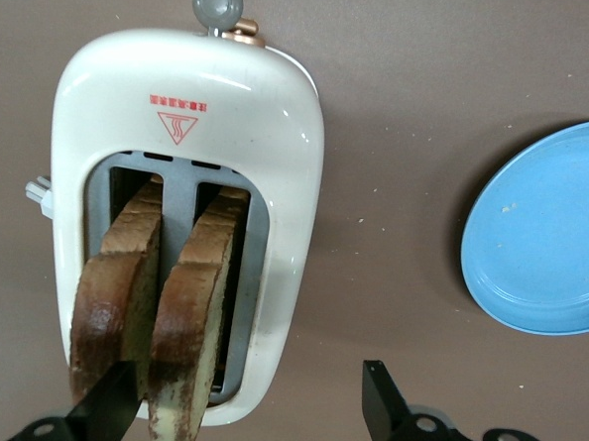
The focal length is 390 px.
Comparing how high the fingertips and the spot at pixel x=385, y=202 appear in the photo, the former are lower.
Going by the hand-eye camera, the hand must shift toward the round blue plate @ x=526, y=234 up.
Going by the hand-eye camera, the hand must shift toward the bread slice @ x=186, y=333 up.
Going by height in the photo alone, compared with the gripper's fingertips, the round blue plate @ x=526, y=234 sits higher.
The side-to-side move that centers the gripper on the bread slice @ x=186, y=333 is 22 millimeters to the left.
